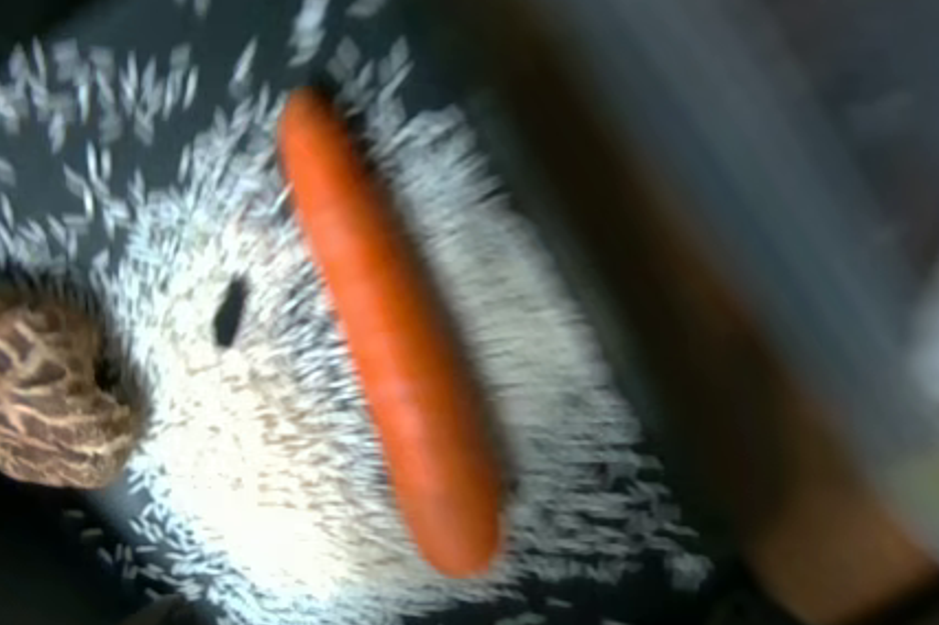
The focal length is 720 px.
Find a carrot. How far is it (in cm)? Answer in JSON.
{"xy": [412, 368], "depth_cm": 19.7}
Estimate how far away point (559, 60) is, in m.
0.19
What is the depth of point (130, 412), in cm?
21.1
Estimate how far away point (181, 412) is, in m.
0.21
